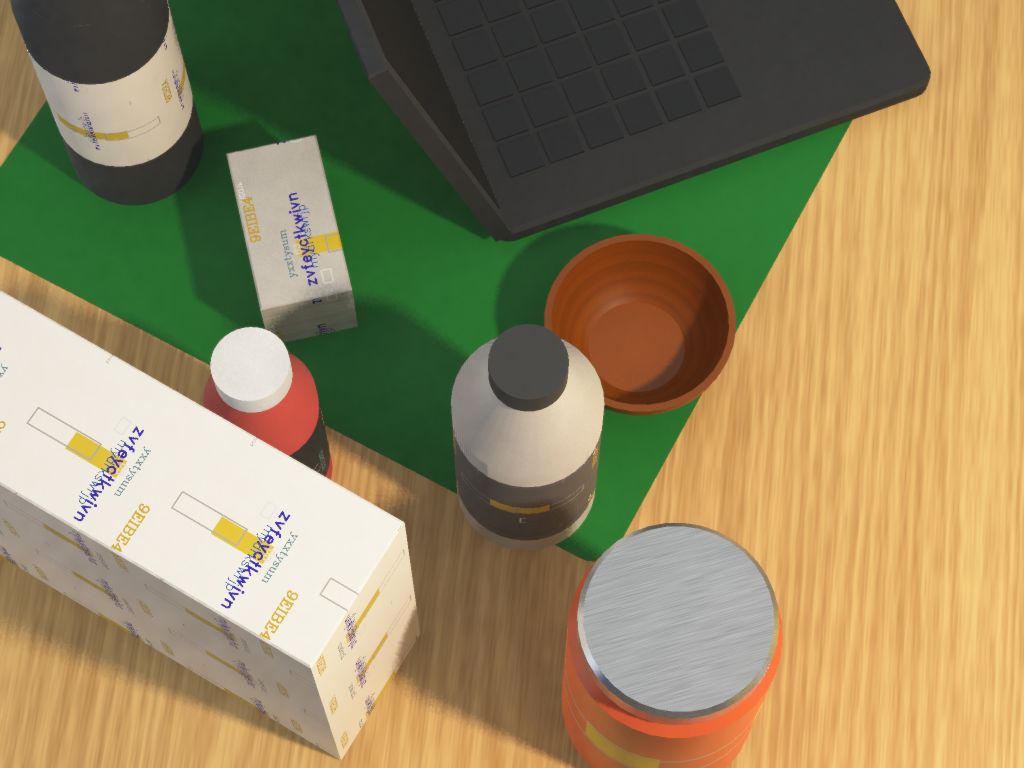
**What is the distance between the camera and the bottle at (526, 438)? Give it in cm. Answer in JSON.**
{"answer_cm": 89.5}

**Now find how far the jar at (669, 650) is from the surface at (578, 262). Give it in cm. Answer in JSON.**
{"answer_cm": 22.2}

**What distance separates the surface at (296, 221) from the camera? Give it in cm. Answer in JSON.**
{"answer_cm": 100.8}

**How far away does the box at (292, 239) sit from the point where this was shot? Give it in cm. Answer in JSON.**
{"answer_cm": 100.5}

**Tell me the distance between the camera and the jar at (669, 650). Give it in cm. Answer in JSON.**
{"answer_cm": 84.8}

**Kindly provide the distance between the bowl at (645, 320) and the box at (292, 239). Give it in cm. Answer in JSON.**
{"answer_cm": 15.8}

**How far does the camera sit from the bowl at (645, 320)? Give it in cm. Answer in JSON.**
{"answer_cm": 103.4}

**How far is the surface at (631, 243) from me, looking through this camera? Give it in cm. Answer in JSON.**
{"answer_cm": 101.7}

